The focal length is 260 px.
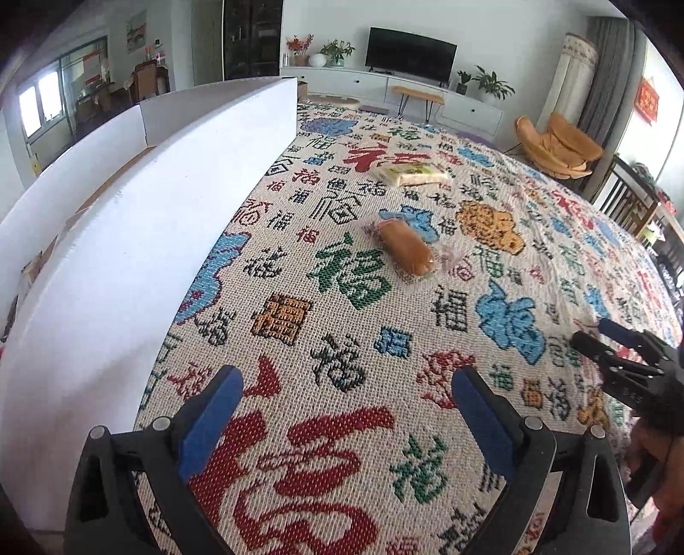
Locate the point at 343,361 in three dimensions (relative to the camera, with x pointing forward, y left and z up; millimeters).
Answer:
(156, 1, -41)

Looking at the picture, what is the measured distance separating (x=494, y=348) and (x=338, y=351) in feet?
0.377

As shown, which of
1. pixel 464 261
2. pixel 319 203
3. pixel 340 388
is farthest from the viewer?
pixel 319 203

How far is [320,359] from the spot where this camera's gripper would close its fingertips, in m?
0.030

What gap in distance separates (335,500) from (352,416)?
0.163 ft

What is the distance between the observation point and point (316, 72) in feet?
6.560

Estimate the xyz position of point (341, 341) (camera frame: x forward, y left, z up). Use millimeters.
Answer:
(164, 3, -30)

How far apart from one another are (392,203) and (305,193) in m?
0.090

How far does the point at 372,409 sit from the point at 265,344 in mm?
76

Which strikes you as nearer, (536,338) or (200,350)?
(200,350)

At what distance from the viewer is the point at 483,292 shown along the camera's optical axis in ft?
0.658

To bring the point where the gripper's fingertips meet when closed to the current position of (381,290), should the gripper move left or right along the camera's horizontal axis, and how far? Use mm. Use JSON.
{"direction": "right", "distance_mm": 26}

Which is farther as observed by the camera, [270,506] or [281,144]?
[281,144]

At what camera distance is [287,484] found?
10.9 centimetres

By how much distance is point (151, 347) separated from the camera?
133 mm

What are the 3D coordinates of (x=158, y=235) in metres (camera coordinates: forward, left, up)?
(0.125, 0.111, 0.034)

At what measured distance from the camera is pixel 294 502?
103 mm

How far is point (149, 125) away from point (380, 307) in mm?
497

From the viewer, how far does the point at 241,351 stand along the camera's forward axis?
0.498 ft

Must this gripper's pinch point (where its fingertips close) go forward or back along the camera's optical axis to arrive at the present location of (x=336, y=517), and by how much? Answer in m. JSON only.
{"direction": "back", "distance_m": 0.030}

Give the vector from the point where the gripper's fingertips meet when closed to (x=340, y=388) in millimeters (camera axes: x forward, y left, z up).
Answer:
(15, 3, -20)

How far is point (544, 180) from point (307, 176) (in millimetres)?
512

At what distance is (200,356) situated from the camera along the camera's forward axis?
0.478 feet

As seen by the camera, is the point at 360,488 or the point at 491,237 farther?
the point at 491,237

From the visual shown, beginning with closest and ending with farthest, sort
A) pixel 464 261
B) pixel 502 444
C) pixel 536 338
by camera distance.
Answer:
pixel 502 444, pixel 536 338, pixel 464 261

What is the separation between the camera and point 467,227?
0.824 ft

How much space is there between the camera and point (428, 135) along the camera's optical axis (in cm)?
42.3
